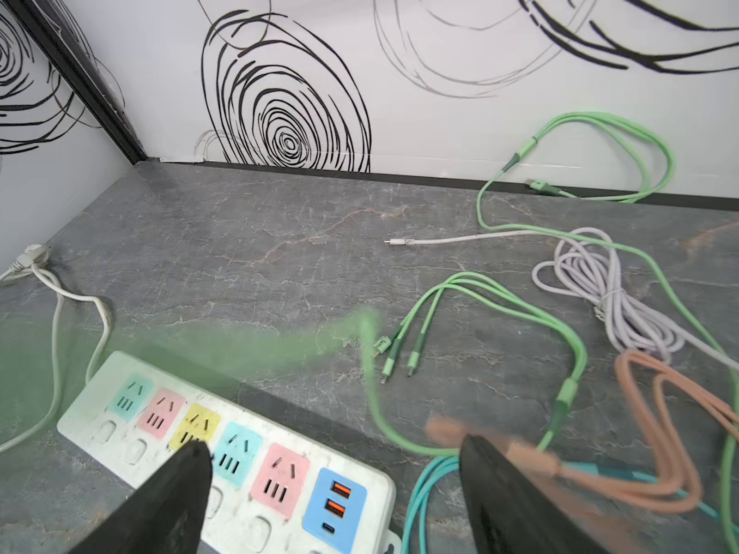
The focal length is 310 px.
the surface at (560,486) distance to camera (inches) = 8.5
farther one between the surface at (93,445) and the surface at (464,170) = surface at (464,170)
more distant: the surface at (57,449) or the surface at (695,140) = surface at (695,140)
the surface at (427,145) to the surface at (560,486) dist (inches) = 14.2
